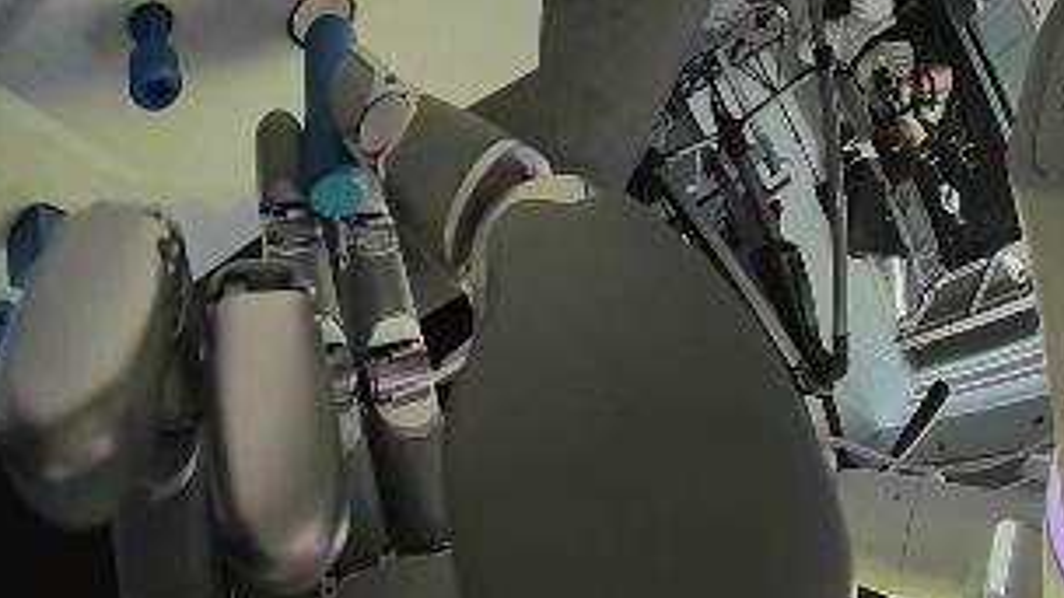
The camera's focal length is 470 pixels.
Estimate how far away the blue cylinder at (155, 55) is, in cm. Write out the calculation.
Physical span ≈ 2.3 cm
Edges: (155, 5), (155, 110)
Span in pixels = 110 − 5 = 105 px
Depth = focal length × physical span / span in pixels = 470 × 2.3 / 105 = 10.3 cm
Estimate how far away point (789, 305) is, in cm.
58.2
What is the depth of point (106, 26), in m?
0.09
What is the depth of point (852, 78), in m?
1.75
